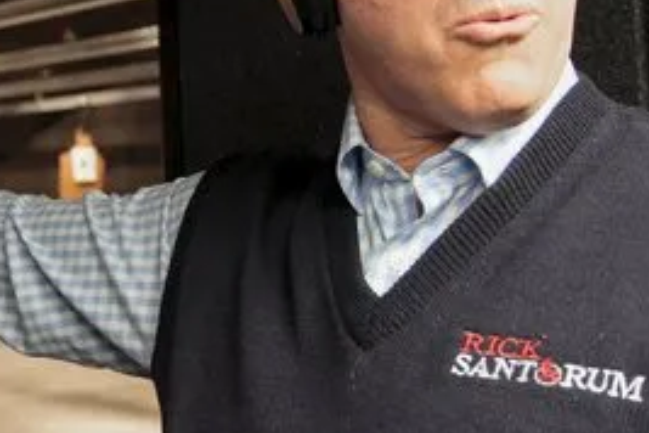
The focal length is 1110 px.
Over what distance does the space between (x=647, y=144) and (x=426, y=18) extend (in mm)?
159

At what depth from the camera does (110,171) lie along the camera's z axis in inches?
438

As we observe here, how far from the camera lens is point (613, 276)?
675 mm

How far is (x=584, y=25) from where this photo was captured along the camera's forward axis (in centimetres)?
106

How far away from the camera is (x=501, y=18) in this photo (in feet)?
2.29

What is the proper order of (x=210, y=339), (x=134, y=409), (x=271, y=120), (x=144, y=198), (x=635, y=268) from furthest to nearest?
(x=134, y=409) > (x=271, y=120) > (x=144, y=198) > (x=210, y=339) > (x=635, y=268)

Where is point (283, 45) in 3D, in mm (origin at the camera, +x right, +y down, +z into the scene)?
(-48, -199, 1286)

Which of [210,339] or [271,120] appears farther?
[271,120]

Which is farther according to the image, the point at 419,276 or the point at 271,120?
the point at 271,120

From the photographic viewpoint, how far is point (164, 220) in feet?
3.05

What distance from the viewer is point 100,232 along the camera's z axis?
929 mm

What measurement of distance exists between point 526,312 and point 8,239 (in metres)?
0.48

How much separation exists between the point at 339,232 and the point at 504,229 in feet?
0.41

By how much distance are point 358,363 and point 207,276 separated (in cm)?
16

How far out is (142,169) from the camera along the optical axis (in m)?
10.9

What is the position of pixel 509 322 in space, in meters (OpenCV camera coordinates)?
(0.11, 0.06, 0.68)

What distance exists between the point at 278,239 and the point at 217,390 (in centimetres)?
12

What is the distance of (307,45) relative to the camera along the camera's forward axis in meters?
1.26

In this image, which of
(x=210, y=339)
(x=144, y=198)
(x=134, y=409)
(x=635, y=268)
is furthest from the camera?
(x=134, y=409)

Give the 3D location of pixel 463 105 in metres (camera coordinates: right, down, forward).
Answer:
(0.09, -0.07, 0.72)

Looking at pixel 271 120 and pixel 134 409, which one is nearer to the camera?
pixel 271 120

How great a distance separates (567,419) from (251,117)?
0.75m

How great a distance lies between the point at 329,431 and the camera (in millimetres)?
709
